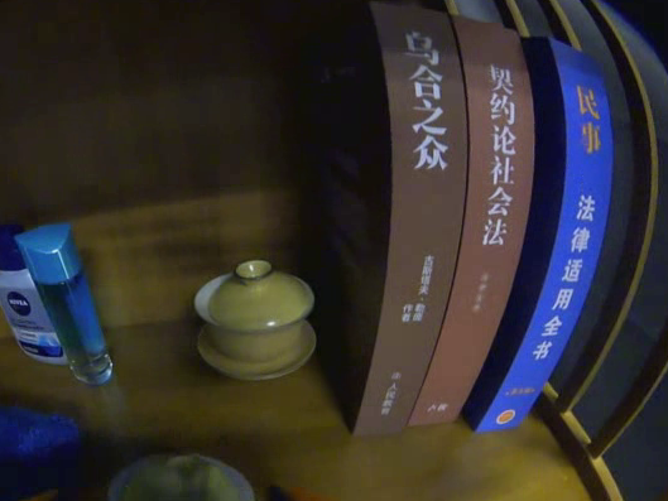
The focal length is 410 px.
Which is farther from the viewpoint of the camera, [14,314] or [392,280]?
[14,314]

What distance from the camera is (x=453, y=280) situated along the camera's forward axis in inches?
7.61

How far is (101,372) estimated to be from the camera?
0.25 meters

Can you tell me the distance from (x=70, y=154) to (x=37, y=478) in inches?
10.18

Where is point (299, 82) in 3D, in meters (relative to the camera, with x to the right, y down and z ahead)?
(-0.012, -0.145, 0.290)

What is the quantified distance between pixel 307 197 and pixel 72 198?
0.18m

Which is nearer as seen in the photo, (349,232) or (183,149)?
(349,232)

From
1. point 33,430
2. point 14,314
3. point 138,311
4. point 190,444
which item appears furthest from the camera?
point 138,311

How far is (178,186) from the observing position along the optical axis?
0.29m

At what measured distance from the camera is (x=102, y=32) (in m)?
0.23

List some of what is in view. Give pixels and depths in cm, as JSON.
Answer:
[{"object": "wooden countertop", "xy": [438, 467], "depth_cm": 21.4}]

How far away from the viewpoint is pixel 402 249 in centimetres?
18.0

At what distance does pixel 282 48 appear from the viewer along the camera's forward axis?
0.28 meters

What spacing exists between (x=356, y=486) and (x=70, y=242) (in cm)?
23.8

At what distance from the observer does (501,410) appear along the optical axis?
0.23m

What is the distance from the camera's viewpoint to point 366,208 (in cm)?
20.2

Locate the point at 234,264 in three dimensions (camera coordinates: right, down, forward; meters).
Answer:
(-0.082, 0.013, 0.335)

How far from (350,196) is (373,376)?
10.9 cm
